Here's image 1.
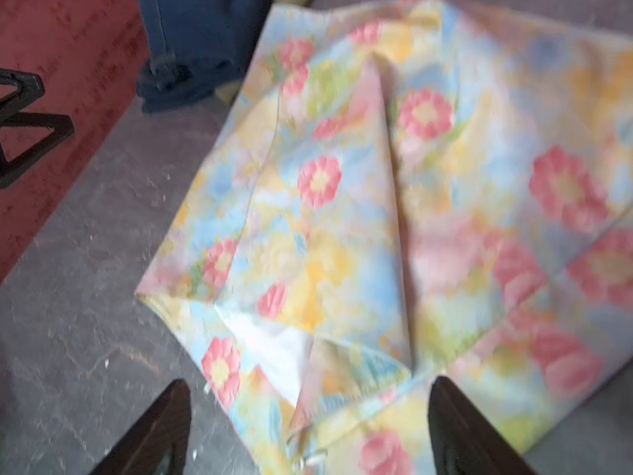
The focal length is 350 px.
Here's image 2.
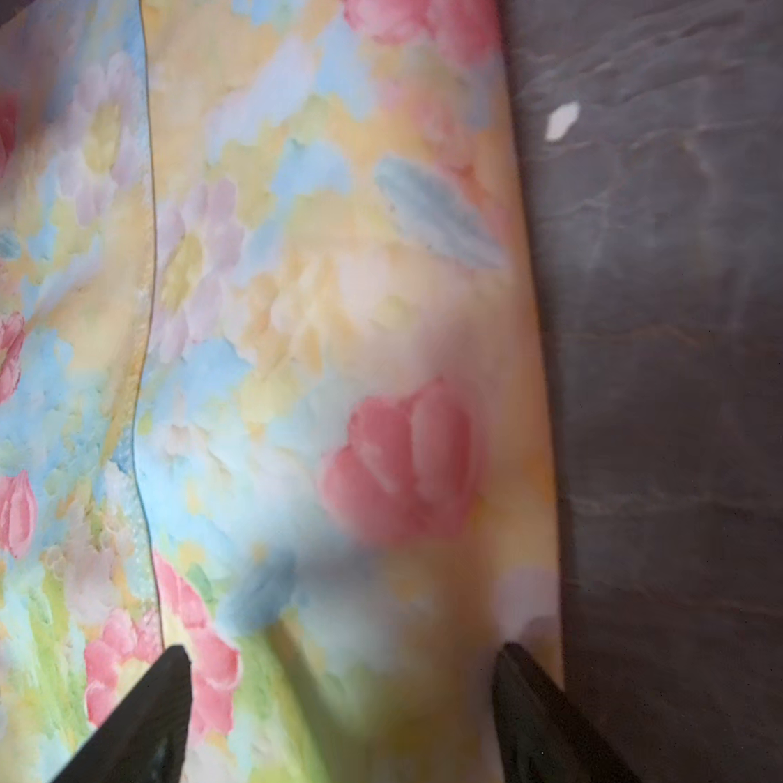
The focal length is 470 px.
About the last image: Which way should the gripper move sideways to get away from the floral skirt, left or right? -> Right.
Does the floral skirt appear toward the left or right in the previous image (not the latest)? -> Right.
